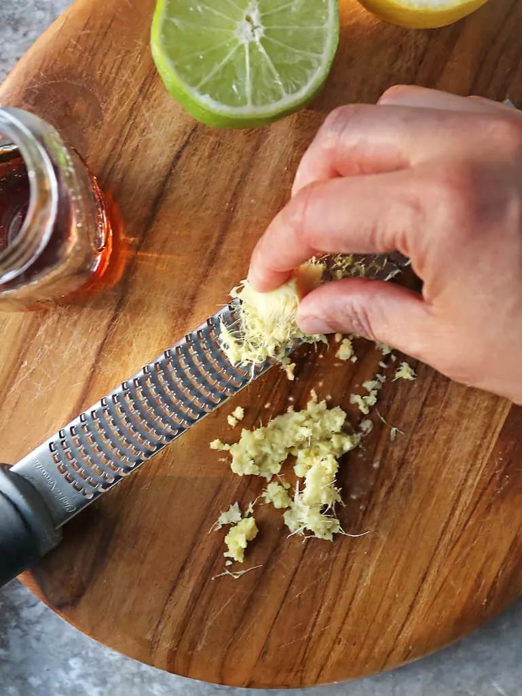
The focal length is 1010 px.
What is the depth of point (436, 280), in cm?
32.4
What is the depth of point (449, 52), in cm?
39.0
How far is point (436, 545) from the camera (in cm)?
38.6
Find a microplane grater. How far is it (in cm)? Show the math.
Location: (136, 419)
Endpoints: (40, 493), (236, 319)
Size in pixels = sqrt((236 - 40)^2 + (493 - 319)^2) = 262 px
Actual size ≈ 9.7 cm
Depth = focal length * actual size / size in pixels = 1010 * 9.7 / 262 = 37.4 cm
